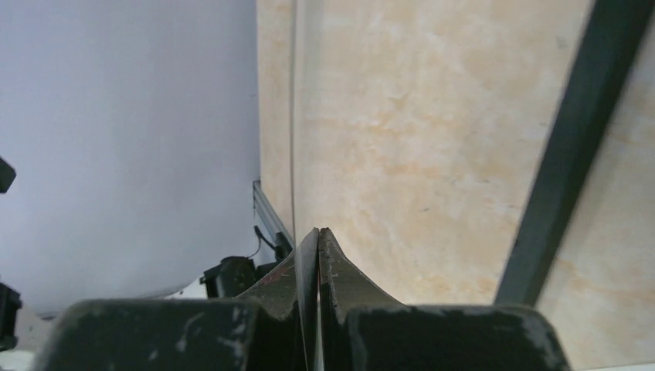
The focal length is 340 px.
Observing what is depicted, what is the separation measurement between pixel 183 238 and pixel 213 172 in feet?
0.608

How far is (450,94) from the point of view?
0.744ft

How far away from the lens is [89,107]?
61.5 centimetres

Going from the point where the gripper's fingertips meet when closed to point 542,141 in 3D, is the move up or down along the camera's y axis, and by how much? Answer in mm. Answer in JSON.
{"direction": "up", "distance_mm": 45}

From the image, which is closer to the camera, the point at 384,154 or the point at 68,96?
the point at 384,154

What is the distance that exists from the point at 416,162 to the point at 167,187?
0.636 m

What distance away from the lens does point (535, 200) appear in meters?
0.170

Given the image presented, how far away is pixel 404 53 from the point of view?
10.40 inches

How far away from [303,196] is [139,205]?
43.1cm

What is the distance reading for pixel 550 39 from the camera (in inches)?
6.44

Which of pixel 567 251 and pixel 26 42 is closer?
pixel 567 251

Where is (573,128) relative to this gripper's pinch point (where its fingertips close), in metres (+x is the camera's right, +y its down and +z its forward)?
(0.117, -0.047, 0.002)

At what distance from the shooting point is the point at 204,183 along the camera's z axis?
770mm

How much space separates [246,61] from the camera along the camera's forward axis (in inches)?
27.21

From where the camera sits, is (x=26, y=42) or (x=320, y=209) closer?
(x=320, y=209)

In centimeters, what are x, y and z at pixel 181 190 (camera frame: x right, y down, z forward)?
(-33.2, 0.6, 75.6)

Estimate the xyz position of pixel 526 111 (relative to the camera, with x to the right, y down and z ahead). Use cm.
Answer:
(10.8, -4.1, 18.0)

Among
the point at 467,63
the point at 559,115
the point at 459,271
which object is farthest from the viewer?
the point at 459,271

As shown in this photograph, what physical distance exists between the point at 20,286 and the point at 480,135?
933 mm

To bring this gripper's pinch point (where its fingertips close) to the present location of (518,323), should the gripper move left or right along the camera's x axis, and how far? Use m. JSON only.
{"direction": "right", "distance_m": 0.023}

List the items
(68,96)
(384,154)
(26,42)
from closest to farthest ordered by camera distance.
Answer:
(384,154) < (26,42) < (68,96)

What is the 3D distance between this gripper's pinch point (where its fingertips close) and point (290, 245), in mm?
482

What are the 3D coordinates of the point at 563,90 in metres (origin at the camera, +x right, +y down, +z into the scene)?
(0.110, -0.045, 0.155)

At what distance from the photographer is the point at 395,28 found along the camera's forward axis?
0.882 ft

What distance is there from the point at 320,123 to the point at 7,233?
26.90 inches

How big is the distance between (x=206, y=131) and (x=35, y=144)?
0.987ft

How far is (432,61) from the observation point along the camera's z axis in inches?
9.37
